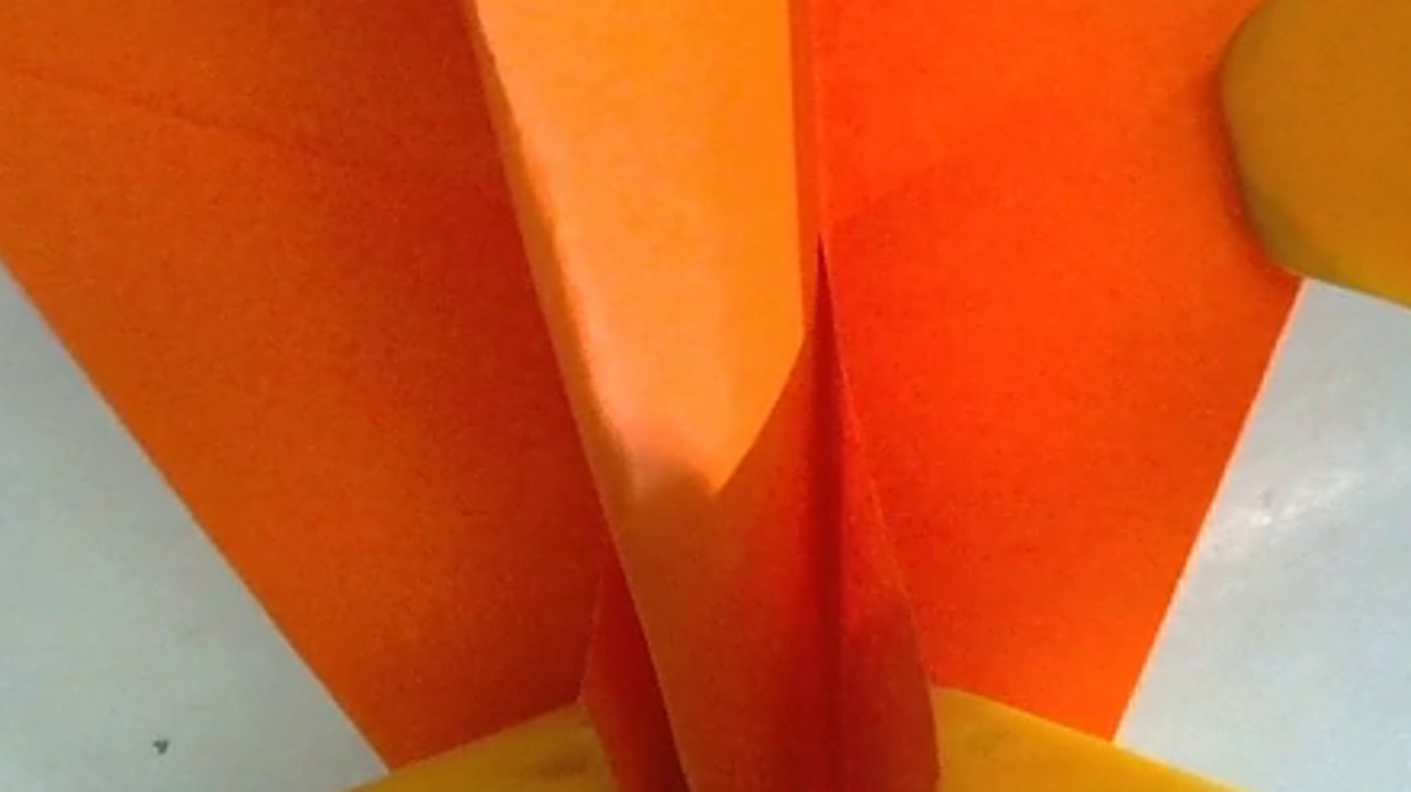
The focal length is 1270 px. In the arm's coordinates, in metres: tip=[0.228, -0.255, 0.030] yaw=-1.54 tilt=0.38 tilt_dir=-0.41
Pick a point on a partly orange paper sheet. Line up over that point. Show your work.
Partly orange paper sheet: at (598, 190)
Where the gripper would land: (779, 752)
Offset right in the image ≈ -0.013 m
Offset up in the image ≈ 0.042 m
Image right, in the arm's axes = (cos(yaw), sin(yaw)) = (cos(-1.54), sin(-1.54)) = (0.031, -1.000)
Image up, in the arm's axes = (-sin(yaw), cos(yaw)) = (1.000, 0.031)
Move = offset right × image right + offset up × image up = -0.013 × (0.031, -1.000) + 0.042 × (1.000, 0.031) = (0.042, 0.014) m
Goal = tip + move = (0.228, -0.255) + (0.042, 0.014) = (0.270, -0.241) m
Length of the move = √(0.042² + 0.014²) = 0.044 m
Lined up before the move (within 0.02 m)? 0.044 ≥ 0.02, so no
